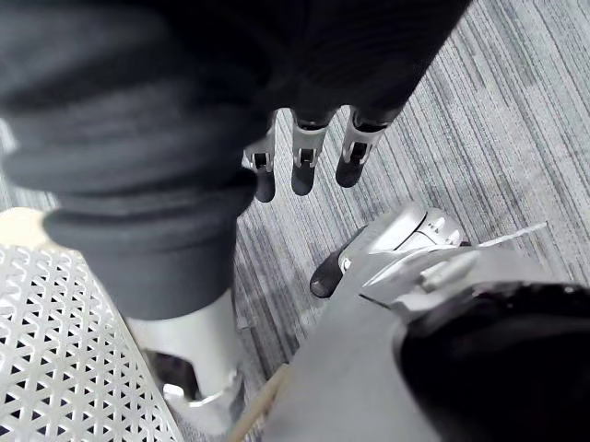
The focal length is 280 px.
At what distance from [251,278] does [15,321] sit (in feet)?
1.561

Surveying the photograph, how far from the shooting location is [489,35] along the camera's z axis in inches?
21.41

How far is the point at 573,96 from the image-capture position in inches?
20.00

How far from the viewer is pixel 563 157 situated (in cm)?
51.1

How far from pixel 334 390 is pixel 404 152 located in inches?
21.93

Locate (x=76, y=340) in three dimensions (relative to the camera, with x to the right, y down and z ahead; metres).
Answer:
(-0.151, 0.079, 0.197)

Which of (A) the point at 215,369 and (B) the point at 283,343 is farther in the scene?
(B) the point at 283,343

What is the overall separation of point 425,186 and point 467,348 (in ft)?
1.804

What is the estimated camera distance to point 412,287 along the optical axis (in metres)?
0.146

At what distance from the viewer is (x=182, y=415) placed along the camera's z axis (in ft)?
0.226

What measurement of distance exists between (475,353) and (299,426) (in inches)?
2.95

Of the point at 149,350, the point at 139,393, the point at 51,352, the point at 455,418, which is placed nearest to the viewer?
the point at 149,350

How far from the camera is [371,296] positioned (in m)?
0.176

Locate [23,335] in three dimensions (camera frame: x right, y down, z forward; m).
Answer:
(-0.165, 0.066, 0.171)

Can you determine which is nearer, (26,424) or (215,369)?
(215,369)

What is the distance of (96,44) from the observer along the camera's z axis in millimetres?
31

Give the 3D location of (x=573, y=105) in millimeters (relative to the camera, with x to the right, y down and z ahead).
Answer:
(534, -233, 508)

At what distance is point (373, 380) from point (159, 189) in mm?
105

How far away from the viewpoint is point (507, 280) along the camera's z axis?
9.0cm

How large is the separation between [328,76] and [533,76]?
703 mm

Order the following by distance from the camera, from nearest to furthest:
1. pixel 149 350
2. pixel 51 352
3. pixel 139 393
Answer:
pixel 149 350 < pixel 51 352 < pixel 139 393

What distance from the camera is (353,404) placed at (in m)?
0.103
